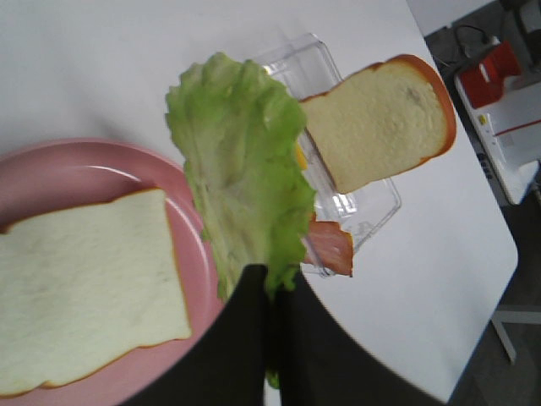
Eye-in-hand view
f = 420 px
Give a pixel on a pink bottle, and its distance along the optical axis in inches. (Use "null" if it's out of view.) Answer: null
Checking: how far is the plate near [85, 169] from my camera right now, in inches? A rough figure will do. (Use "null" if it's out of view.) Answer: 11 in
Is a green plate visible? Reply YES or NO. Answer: NO
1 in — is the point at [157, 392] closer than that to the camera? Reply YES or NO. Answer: NO
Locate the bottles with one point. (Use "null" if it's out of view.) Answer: null
